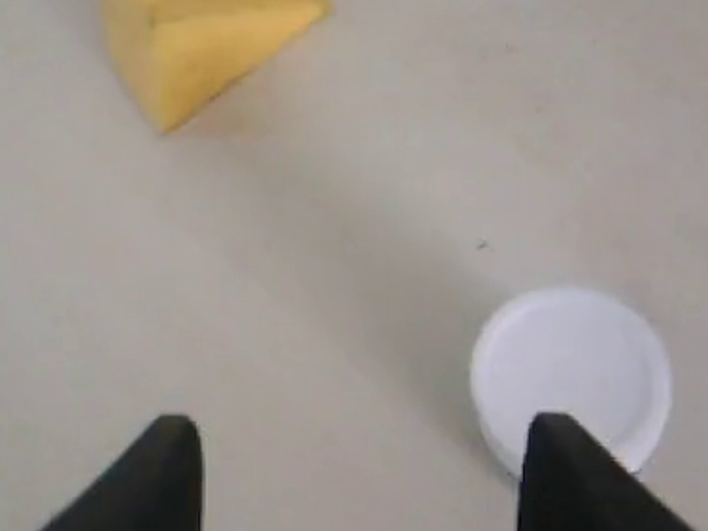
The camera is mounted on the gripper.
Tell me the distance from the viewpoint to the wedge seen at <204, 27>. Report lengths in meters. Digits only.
0.287
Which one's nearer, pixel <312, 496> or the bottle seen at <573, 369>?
bottle seen at <573, 369>
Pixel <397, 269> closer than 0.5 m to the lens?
yep
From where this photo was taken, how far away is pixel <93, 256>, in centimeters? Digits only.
29.5
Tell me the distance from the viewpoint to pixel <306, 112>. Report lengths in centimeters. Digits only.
30.0
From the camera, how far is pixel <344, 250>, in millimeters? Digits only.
278
